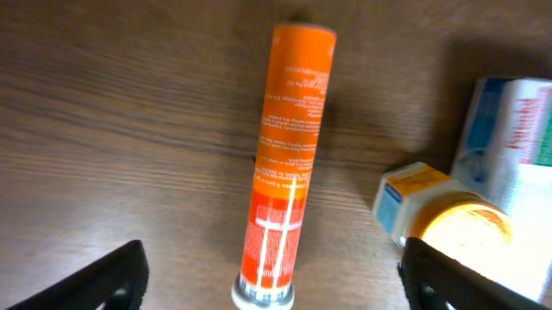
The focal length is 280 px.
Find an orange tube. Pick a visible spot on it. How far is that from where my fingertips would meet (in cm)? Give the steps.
Where the fingertips would meet: at (273, 254), depth ≈ 9.5 cm
Orange tube: at (304, 41), depth ≈ 10.8 cm
Forward = object depth − fingertip depth = 10.8 − 9.5 = 1.3 cm
Right of the fingertips ≈ 1.1 cm
Down from the fingertips ≈ -7.8 cm
Straight-line distance = √(forward² + right² + down²) = √(1.3² + 1.1² + (-7.8)²) = 8.0 cm
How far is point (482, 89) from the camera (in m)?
0.14
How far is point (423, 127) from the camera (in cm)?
14.7
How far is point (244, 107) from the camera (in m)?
0.14
